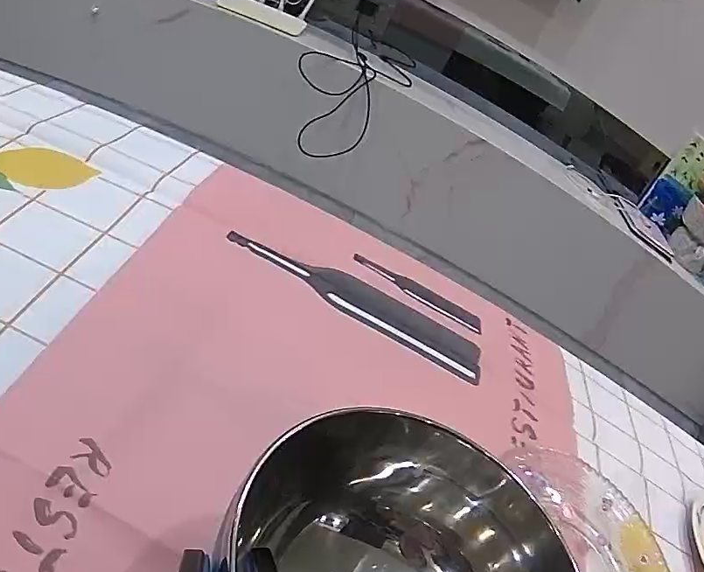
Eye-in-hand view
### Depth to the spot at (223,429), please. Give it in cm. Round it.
26 cm

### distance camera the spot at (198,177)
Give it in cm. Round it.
42 cm

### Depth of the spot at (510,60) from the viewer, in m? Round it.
1.52 m

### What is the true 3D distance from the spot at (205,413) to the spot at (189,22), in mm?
1220 mm

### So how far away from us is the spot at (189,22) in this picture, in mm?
1282 mm

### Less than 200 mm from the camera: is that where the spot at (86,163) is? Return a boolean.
false

